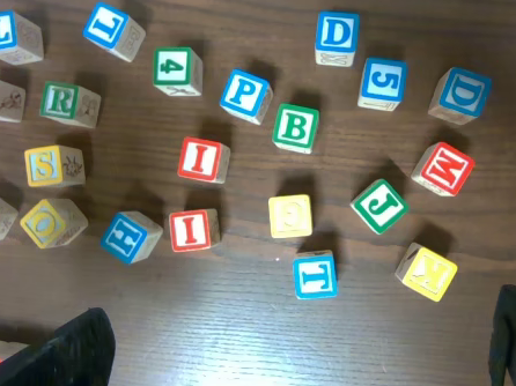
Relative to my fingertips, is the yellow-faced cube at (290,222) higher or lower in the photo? In the photo, the yellow-faced cube at (290,222) appears higher than the fingertips.
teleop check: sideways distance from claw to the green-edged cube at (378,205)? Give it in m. About 0.06 m to the right.
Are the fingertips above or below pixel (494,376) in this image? In the image, the fingertips are above pixel (494,376).
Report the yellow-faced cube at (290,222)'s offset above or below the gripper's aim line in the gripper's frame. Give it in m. Move the gripper 0.06 m down.
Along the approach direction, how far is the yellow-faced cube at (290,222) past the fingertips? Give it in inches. Approximately 7 in.
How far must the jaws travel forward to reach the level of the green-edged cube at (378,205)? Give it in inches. 7 in more.
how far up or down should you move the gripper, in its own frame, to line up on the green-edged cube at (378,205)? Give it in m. Move 0.05 m down.
